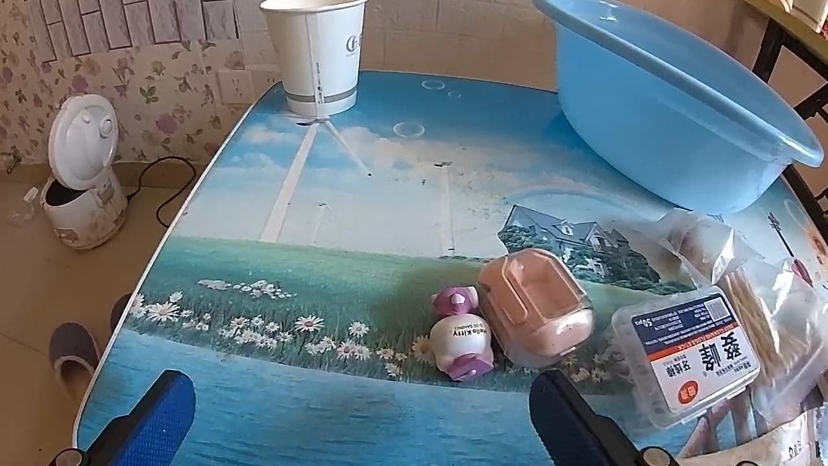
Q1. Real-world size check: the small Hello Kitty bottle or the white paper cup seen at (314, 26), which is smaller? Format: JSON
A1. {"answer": "small Hello Kitty bottle"}

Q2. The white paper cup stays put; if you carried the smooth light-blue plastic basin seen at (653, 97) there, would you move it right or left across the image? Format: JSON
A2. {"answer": "left"}

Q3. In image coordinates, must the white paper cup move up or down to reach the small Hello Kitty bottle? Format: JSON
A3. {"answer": "down"}

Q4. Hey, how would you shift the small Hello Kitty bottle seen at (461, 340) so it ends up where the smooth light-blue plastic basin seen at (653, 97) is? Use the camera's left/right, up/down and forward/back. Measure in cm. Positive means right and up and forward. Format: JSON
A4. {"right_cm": 12.6, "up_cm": 11.8, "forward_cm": 2.8}

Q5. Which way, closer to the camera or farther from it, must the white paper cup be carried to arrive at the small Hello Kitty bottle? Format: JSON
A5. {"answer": "closer"}

